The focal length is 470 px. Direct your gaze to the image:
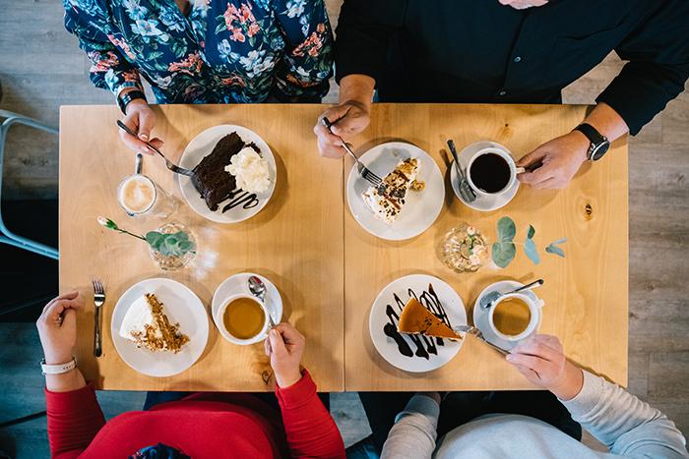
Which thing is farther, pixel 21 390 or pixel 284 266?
pixel 21 390

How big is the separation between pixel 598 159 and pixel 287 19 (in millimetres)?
1014

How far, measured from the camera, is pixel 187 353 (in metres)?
1.38

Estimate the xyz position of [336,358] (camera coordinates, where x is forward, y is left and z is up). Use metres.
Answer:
(1.40, 0.03, -0.39)

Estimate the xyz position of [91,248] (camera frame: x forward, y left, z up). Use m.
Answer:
(1.43, 0.78, -0.06)

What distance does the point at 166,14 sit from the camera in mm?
1301

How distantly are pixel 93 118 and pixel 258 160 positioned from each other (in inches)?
21.9

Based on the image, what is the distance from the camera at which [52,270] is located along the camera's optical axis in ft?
6.49

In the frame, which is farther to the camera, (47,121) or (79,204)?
(47,121)

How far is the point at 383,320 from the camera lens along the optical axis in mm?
1370

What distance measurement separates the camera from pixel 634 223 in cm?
240

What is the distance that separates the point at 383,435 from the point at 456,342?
0.59m

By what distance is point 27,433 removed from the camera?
234 centimetres

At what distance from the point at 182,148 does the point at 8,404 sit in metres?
1.87

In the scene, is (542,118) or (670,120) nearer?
(542,118)

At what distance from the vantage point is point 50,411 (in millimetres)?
1377

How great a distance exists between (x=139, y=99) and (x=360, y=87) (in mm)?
679

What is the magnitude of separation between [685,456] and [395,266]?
0.95 m

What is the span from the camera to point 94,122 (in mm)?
1442

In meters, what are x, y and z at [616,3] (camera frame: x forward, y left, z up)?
(1.18, -0.69, 0.57)

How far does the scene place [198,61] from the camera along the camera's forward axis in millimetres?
1508
